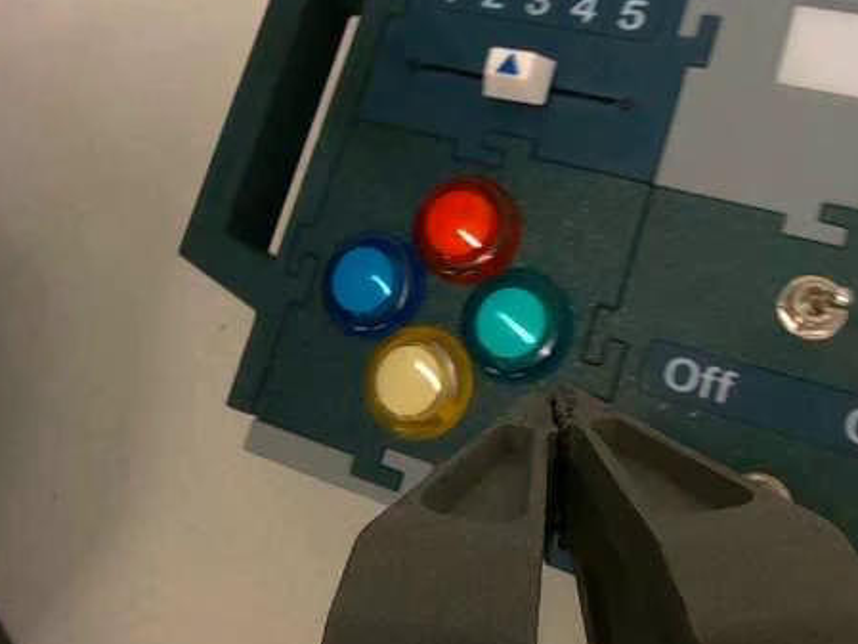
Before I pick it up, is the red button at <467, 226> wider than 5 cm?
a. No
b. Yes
a.
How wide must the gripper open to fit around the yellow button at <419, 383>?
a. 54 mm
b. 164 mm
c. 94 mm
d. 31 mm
d.
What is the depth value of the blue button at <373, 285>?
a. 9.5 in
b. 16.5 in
a.
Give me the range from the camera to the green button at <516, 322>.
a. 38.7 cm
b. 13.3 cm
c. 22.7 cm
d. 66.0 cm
c.
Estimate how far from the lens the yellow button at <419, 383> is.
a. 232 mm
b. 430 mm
a.
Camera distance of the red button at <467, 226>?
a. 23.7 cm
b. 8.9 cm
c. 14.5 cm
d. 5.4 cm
a.
